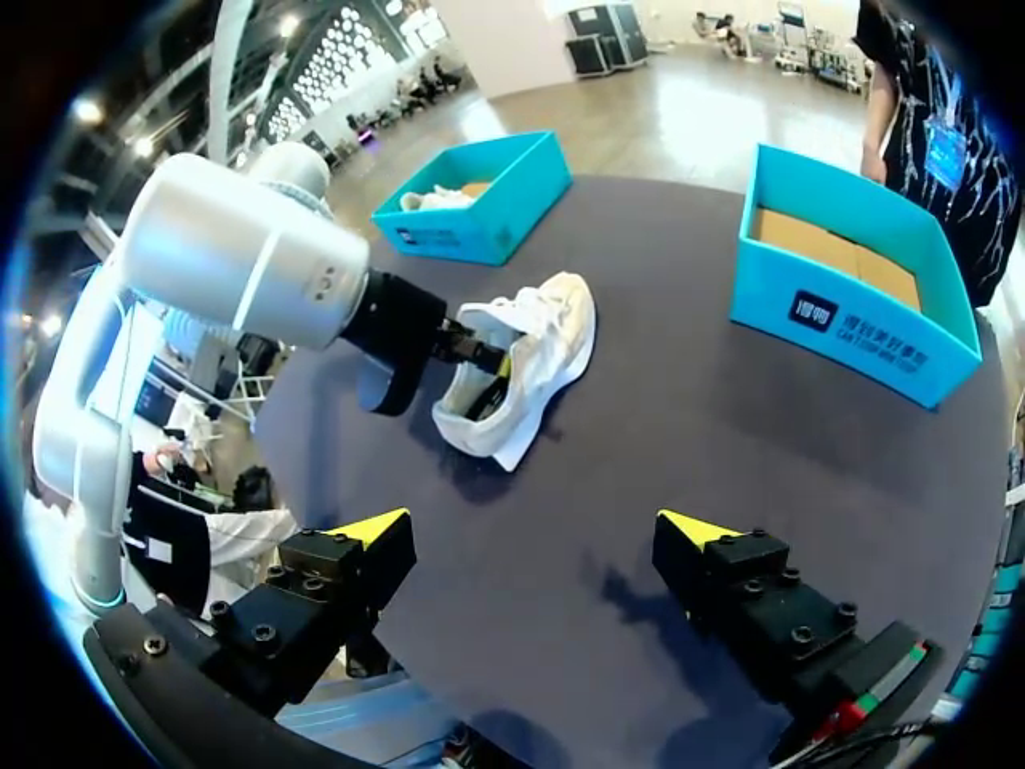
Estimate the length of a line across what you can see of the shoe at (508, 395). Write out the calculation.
Actual size: about 20.6 cm
Endpoints: (493, 455), (536, 289)
Apparent size = sqrt((536 - 493)^2 + (455 - 289)^2) = 171 px
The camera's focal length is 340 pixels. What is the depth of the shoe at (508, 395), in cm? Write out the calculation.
Distance from the camera = focal length * actual size / apparent size = 340 * 20.6 / 171 = 41.0 cm
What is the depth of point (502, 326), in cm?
37.0
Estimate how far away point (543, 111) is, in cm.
302.2
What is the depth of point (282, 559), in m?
0.06
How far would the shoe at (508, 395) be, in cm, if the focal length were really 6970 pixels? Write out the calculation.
Distance from the camera = focal length * actual size / apparent size = 6970 * 20.6 / 171 = 839.7 cm
